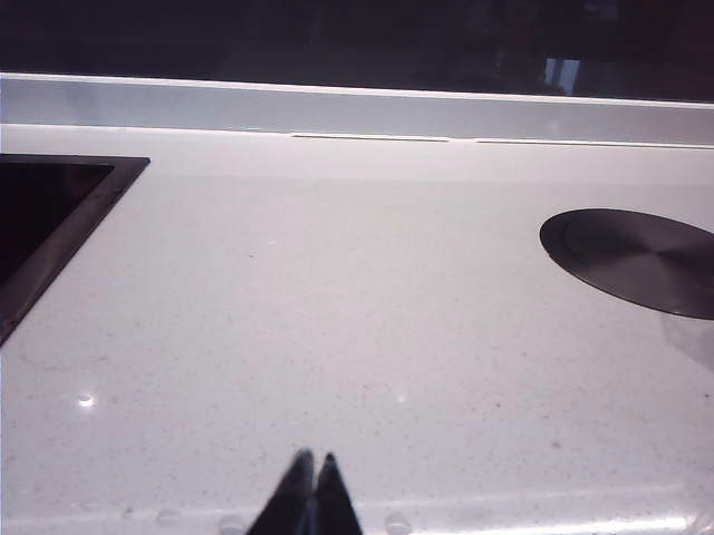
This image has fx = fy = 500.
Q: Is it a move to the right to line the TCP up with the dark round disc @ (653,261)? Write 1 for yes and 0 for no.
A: 1
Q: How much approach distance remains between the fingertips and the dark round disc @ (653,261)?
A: 0.271 m
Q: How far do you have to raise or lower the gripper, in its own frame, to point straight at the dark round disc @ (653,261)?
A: down by 0.099 m
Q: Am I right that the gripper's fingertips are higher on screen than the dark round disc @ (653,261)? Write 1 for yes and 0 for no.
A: 0
